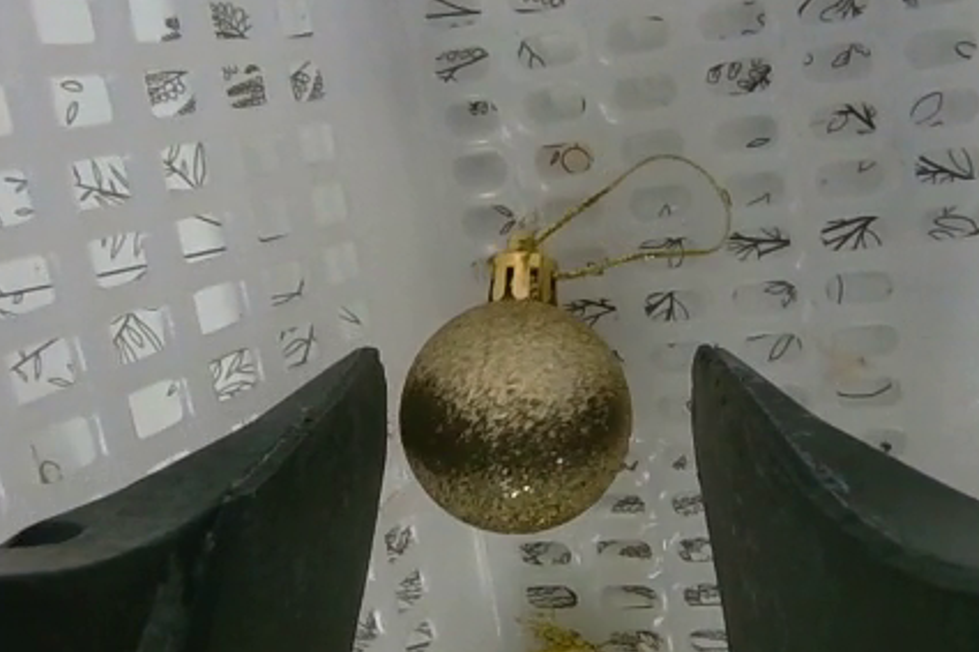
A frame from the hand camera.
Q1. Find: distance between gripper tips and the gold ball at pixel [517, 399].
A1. approx 2.1 cm

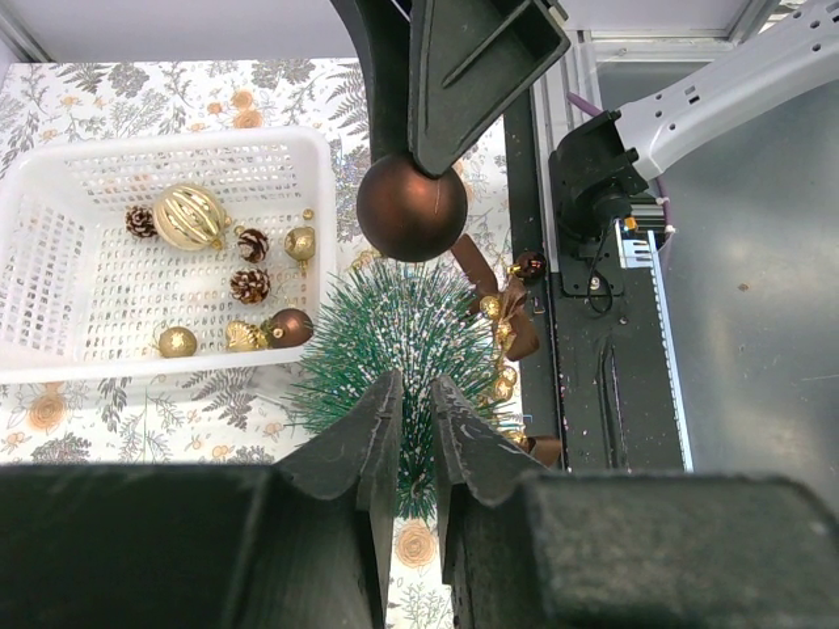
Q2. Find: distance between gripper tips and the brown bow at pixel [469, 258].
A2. approx 25.5 cm

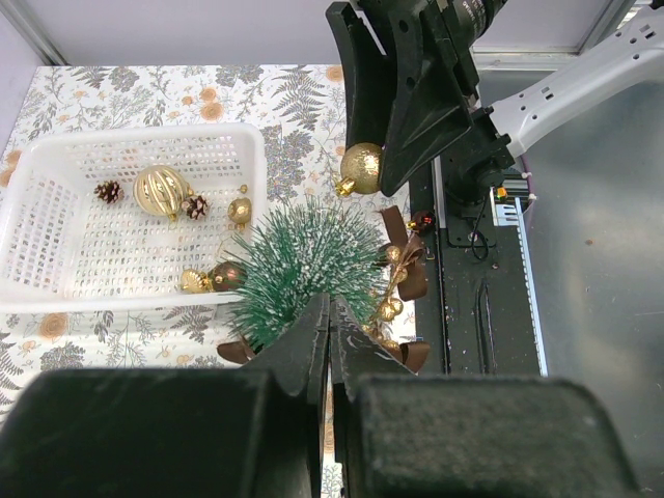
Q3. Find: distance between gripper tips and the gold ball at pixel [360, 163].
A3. approx 16.3 cm

